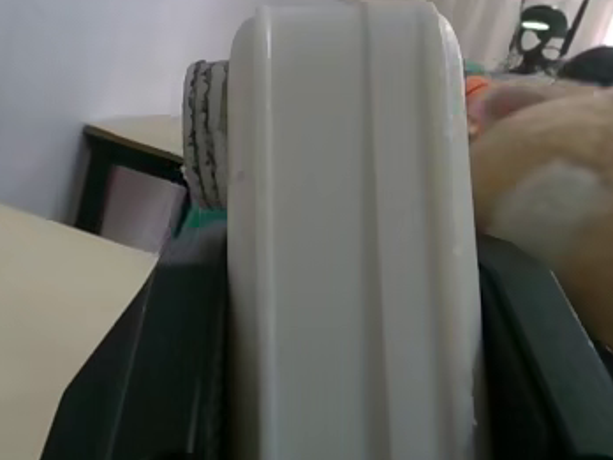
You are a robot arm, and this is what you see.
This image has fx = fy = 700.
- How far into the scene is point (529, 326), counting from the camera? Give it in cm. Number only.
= 6.9
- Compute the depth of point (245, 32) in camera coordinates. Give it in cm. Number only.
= 8.7
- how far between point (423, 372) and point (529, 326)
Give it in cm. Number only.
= 1.1
